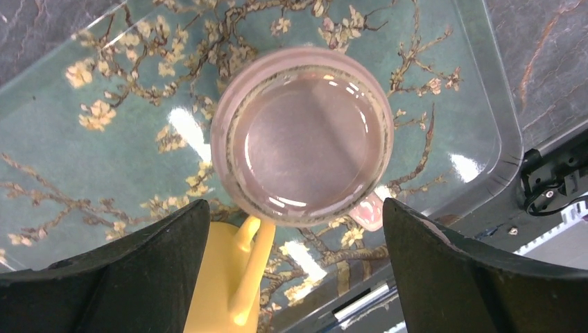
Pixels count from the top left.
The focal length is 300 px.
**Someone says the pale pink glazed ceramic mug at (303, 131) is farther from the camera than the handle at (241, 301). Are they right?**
No

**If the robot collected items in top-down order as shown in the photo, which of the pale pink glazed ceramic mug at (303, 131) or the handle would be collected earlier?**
The pale pink glazed ceramic mug

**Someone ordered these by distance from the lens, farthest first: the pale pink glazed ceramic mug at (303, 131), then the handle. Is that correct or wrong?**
Wrong

